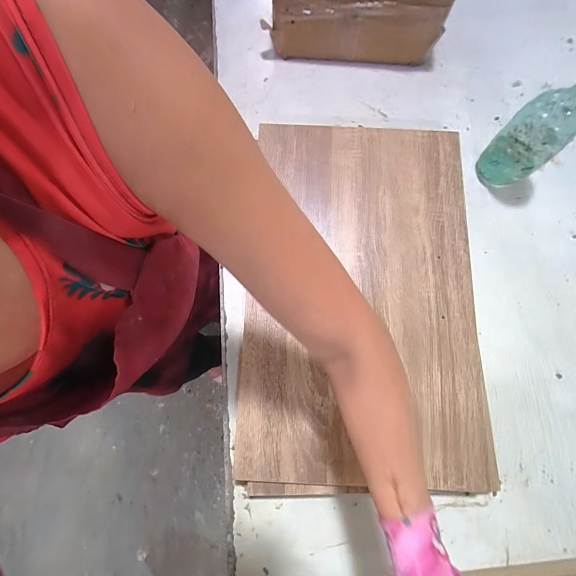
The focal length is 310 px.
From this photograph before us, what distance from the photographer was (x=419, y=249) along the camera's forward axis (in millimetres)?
488

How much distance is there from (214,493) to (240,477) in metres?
1.02

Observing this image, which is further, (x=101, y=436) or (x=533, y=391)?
(x=101, y=436)

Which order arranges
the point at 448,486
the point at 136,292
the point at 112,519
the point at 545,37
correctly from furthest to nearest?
the point at 112,519
the point at 545,37
the point at 448,486
the point at 136,292

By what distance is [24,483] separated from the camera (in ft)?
3.93

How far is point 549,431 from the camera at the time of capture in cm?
47.6

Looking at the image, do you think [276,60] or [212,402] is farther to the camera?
[212,402]

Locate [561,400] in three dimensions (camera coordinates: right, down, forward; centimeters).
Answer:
(43.1, 17.7, 48.4)

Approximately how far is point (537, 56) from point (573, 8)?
164 mm

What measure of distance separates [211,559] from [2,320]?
1.44m

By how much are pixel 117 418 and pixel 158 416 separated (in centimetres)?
17.1

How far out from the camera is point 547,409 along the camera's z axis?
483 mm

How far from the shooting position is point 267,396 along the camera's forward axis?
440 millimetres

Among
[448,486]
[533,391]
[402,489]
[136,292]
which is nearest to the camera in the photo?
[136,292]

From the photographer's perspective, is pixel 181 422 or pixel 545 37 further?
pixel 181 422

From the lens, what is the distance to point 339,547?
0.44 metres

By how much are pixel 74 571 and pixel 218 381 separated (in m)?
0.86

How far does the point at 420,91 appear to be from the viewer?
0.60 metres

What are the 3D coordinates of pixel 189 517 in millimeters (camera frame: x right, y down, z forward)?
(-393, 913, 1222)

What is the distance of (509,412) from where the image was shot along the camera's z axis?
19.02 inches

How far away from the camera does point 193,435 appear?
4.216ft

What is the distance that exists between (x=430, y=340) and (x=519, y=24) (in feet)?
2.16

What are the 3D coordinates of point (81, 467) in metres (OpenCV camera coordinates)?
(-0.836, 0.728, 1.247)
